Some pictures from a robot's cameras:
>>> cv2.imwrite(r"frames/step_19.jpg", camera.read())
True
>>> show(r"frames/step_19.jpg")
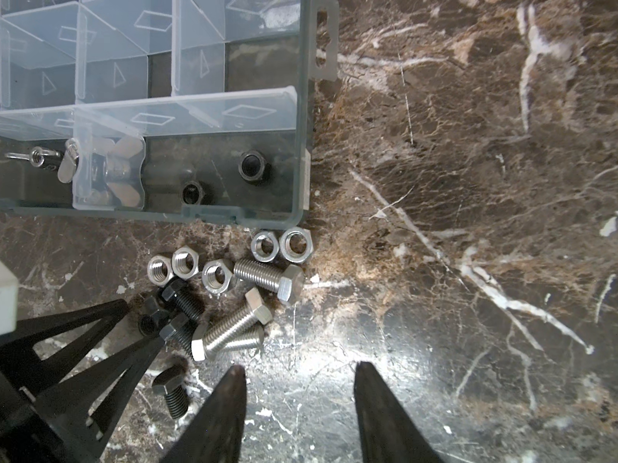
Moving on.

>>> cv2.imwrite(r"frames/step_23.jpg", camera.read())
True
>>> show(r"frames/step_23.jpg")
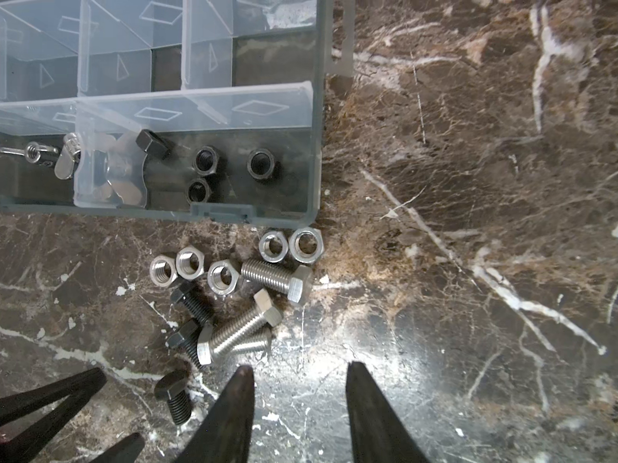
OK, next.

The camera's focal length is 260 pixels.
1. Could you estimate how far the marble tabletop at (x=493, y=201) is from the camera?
The image puts the marble tabletop at (x=493, y=201) at a depth of 16.6cm.
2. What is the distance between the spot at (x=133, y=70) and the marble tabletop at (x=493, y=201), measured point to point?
From the spot at (x=133, y=70) to the marble tabletop at (x=493, y=201) it is 26.7cm.
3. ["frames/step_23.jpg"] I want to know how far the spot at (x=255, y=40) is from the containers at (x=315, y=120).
The estimated distance from the containers at (x=315, y=120) to the spot at (x=255, y=40) is 10.6cm.
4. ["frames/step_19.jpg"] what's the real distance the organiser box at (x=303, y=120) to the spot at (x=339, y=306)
In the real scene, the organiser box at (x=303, y=120) and the spot at (x=339, y=306) are separated by 11.8cm, point to point.
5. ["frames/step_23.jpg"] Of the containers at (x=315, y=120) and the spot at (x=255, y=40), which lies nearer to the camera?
Out of the containers at (x=315, y=120) and the spot at (x=255, y=40), closest to the camera is the containers at (x=315, y=120).
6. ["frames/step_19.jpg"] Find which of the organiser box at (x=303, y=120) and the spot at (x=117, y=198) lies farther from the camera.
Of the organiser box at (x=303, y=120) and the spot at (x=117, y=198), the one with the larger depth is the spot at (x=117, y=198).
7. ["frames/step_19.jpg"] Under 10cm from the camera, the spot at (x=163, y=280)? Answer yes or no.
No.
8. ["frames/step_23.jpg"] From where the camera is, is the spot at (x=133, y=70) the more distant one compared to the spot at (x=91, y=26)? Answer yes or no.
Yes.
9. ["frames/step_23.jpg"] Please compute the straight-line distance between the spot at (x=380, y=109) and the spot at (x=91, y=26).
The spot at (x=380, y=109) and the spot at (x=91, y=26) are 19.1cm apart.
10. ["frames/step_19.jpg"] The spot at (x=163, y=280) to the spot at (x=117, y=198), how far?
The distance of the spot at (x=163, y=280) from the spot at (x=117, y=198) is about 6.8cm.
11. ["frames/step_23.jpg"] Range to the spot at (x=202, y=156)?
The distance from the camera to the spot at (x=202, y=156) comes out to 19.2cm.
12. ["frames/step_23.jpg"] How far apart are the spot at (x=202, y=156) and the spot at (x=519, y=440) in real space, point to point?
The distance of the spot at (x=202, y=156) from the spot at (x=519, y=440) is about 27.4cm.
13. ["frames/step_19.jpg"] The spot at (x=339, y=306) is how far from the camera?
The spot at (x=339, y=306) has a depth from the camera of 18.7cm.
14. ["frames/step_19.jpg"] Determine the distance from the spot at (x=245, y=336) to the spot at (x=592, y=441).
A string stretched from the spot at (x=245, y=336) to the spot at (x=592, y=441) would measure 21.8cm.
